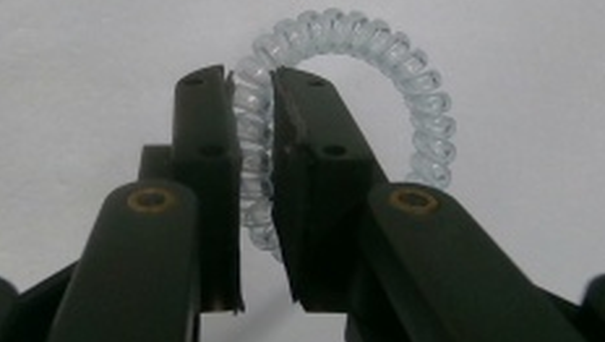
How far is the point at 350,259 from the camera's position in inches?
3.64

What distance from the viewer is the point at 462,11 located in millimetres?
217

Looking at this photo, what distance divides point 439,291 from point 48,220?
0.151 meters

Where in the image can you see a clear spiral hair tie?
[392, 77]

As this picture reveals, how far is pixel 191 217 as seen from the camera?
76 mm

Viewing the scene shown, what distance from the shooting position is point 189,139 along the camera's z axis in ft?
0.300

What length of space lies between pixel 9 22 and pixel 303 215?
14.3cm

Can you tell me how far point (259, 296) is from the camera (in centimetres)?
19.8

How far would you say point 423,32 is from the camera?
8.39 inches

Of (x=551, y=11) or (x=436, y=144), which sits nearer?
(x=436, y=144)

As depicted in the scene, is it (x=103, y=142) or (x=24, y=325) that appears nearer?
(x=24, y=325)

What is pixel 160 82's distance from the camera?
0.620ft

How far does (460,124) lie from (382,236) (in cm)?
15.1

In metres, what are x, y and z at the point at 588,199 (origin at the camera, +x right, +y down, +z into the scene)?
(0.106, 0.011, 0.232)

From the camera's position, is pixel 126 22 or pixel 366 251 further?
pixel 126 22

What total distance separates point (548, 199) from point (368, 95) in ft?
0.263

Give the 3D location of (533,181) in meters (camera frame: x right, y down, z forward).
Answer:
(0.085, 0.004, 0.226)

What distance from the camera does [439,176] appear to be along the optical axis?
0.472ft
